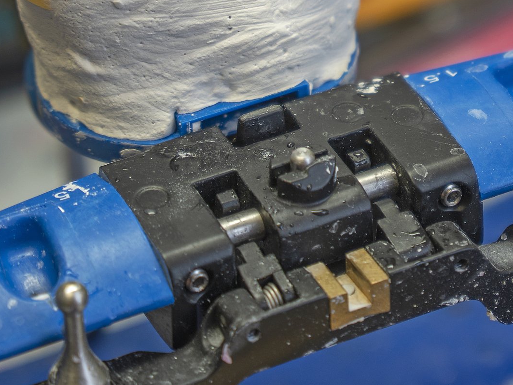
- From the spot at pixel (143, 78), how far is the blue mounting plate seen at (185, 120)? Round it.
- 1 cm
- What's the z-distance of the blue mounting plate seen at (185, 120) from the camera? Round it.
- 38 cm
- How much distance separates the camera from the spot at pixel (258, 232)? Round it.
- 36 cm
